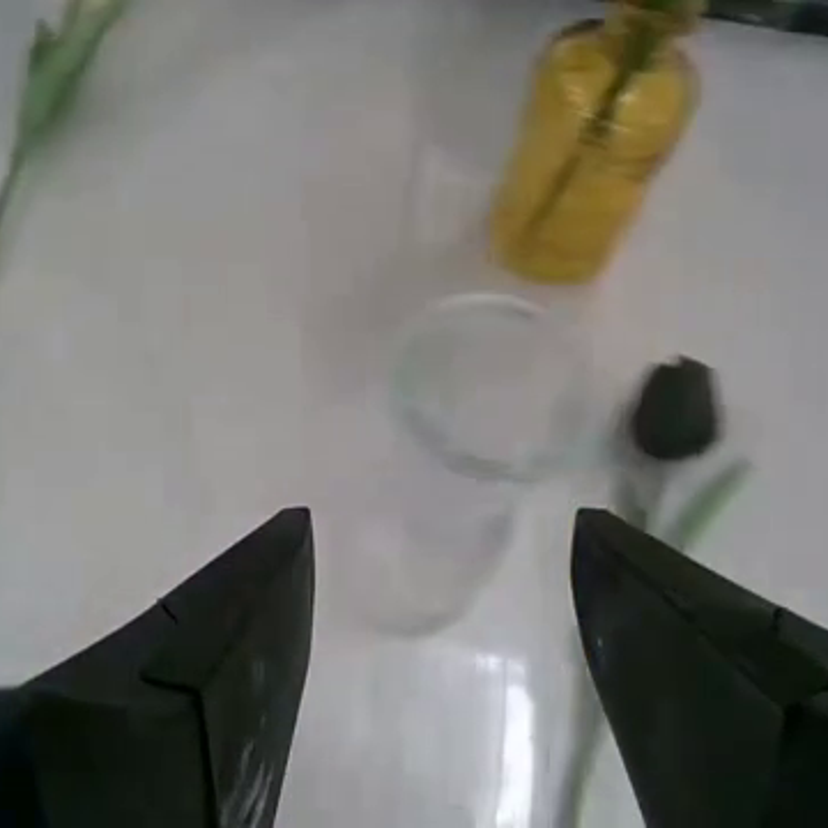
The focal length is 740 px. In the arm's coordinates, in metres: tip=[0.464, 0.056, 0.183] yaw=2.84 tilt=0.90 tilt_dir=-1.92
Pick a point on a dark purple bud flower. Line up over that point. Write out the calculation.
Dark purple bud flower: pixel (677, 412)
Where the gripper would land: (371, 725)
Error right in the picture ≈ 0.119 m
Error up in the picture ≈ 0.112 m
Picture right, in the arm's axes = (cos(yaw), sin(yaw)) = (cos(2.84), sin(2.84)) = (-0.955, 0.297)
Picture up, in the arm's axes = (-sin(yaw), cos(yaw)) = (-0.297, -0.955)
Move = error right × picture right + error up × picture up = 0.119 × (-0.955, 0.297) + 0.112 × (-0.297, -0.955) = (-0.147, -0.072) m
New position = tip + move = (0.464, 0.056) + (-0.147, -0.072) = (0.317, -0.016) m
Length of the move = √((-0.147)² + (-0.072)²) = 0.164 m
Lined up before the move (within 0.02 m)? 0.164 ≥ 0.02, so no
